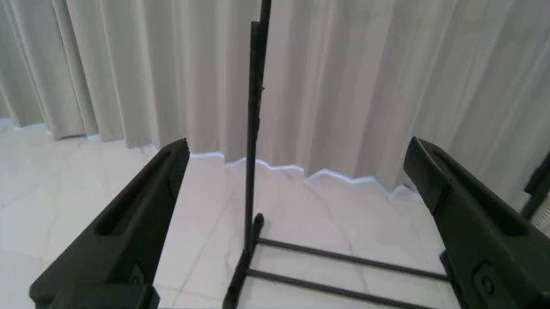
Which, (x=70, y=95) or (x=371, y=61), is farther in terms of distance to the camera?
(x=70, y=95)

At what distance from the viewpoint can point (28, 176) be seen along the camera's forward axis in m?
1.224

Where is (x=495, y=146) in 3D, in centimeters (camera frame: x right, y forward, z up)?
(96.0, 123.8, 3.3)

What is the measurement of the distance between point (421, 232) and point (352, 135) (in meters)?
0.507

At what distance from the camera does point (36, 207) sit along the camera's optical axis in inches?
42.23

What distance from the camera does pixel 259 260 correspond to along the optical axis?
963 millimetres

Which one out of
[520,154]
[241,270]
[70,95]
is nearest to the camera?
[241,270]

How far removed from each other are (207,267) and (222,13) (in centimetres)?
97.9

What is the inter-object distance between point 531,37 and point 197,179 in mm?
1433

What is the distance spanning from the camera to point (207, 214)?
113.7 centimetres

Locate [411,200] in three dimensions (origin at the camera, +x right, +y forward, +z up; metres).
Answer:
(0.649, 1.357, -0.220)

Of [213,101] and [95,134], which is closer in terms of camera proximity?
[213,101]

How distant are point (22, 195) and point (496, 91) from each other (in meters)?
1.933

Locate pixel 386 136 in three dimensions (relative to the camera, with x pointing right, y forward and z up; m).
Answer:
(0.519, 1.339, 0.084)

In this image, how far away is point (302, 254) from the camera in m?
1.003

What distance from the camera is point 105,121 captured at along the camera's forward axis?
1485mm

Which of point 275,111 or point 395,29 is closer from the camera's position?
point 395,29

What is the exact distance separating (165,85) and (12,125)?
969 millimetres

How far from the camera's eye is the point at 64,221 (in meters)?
1.025

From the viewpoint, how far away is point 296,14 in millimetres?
1148

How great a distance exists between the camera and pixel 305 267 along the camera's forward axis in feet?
3.139

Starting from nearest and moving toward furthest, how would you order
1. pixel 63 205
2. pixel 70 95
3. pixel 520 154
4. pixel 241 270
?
pixel 241 270
pixel 63 205
pixel 520 154
pixel 70 95

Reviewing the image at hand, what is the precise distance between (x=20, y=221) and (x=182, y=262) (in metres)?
0.616
